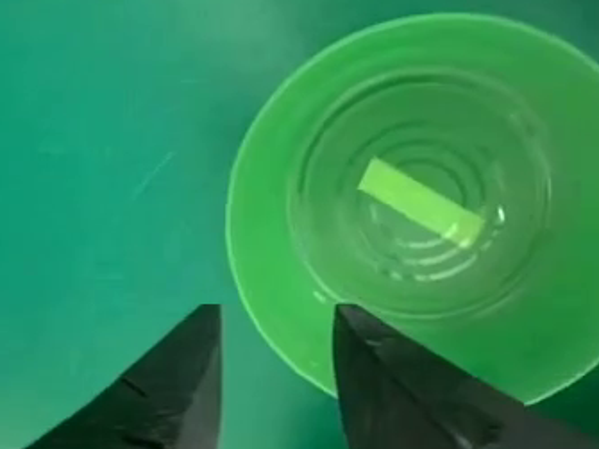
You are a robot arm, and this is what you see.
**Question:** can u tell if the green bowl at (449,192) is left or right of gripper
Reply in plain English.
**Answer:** The lateral correction needed for the green bowl at (449,192) is to the right.

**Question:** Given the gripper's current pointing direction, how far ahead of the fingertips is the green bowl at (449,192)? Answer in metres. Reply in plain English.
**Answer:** Measured along the approach axis, the fingertips are short of the green bowl at (449,192) by 0.107 metres.

